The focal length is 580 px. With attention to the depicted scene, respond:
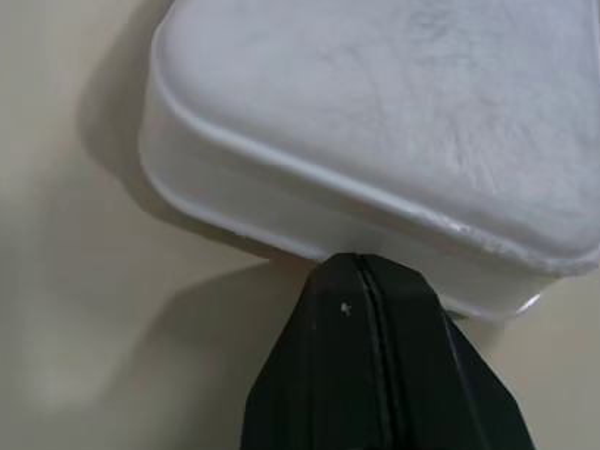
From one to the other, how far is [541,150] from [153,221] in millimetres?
67

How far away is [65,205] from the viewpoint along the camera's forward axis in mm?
100

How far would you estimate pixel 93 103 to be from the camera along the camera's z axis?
0.364 feet

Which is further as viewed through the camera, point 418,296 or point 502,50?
point 502,50

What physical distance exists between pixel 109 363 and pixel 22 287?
0.019 meters

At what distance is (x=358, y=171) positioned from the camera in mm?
82

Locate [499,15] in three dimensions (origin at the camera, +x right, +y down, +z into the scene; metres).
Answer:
(0.038, -0.040, 0.109)

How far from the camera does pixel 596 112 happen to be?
10.3 cm

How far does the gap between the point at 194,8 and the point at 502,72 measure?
5.3cm

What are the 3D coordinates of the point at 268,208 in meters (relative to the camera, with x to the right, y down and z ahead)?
(-0.005, -0.003, 0.091)

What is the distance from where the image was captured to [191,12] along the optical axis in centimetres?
8.8

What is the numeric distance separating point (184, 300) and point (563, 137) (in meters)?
0.070

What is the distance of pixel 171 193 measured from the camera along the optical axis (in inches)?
3.67

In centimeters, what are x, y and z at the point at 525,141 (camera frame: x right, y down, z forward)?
(3.7, -1.3, 9.3)

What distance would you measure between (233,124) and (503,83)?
49mm

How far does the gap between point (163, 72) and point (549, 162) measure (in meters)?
0.061

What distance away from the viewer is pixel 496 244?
0.280 feet

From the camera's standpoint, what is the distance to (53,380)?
3.40 inches

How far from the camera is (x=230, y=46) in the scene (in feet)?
0.281
